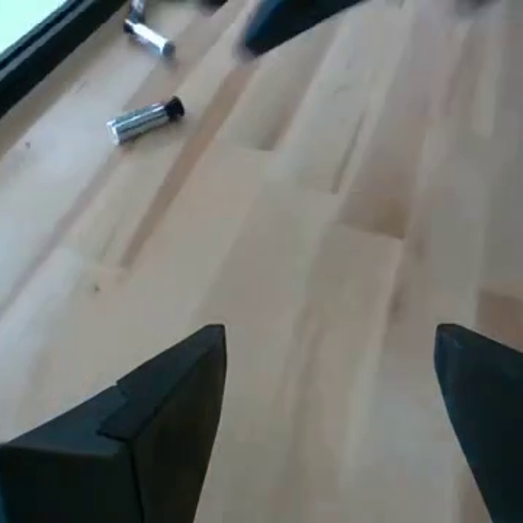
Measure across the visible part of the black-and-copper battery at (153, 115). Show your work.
Actual size: about 5.0 cm
Endpoints: (111, 133), (182, 103)
Size in pixels = sqrt((182 - 111)^2 + (133 - 103)^2) = 77 px
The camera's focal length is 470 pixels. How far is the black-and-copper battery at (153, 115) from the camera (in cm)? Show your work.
Distance = focal length * actual size / size in pixels = 470 * 5.0 / 77 = 30.5 cm
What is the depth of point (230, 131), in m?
0.32
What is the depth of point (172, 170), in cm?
29.1
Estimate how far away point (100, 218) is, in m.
0.27
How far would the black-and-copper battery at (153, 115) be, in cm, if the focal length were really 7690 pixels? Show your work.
Distance = focal length * actual size / size in pixels = 7690 * 5.0 / 77 = 499.4 cm
